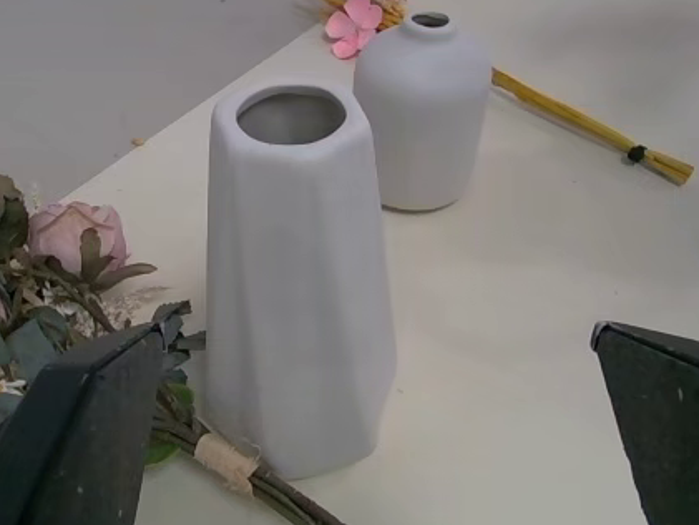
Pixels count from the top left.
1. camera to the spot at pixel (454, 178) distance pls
In camera coordinates, the spot at pixel (454, 178) has a depth of 14.1 in.
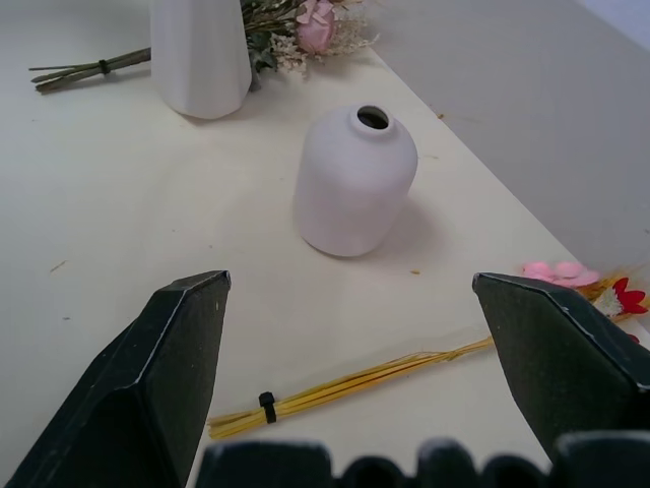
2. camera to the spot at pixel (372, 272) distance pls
In camera coordinates, the spot at pixel (372, 272) has a depth of 11.5 in.
